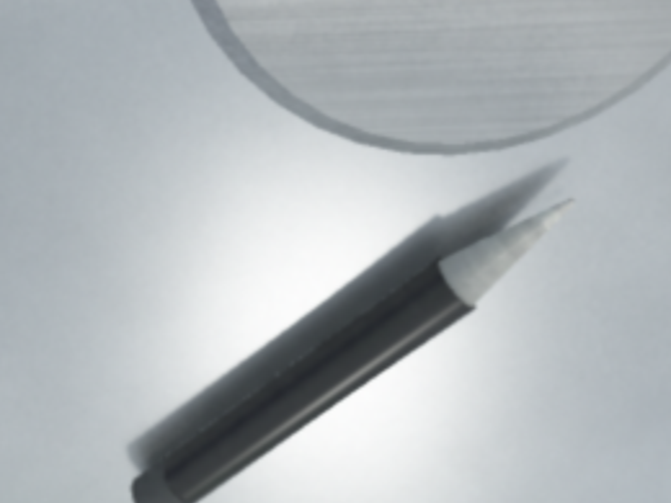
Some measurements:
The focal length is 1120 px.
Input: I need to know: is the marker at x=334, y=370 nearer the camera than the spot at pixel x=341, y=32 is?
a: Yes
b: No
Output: b: No
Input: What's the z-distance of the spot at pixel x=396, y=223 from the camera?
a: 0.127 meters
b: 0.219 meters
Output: b: 0.219 meters
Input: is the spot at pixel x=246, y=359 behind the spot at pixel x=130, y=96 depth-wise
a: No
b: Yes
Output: b: Yes
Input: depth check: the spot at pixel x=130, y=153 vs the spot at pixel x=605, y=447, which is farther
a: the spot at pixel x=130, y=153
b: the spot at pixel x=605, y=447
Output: b: the spot at pixel x=605, y=447
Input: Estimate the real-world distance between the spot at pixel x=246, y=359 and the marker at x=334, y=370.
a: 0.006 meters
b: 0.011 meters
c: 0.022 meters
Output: c: 0.022 meters
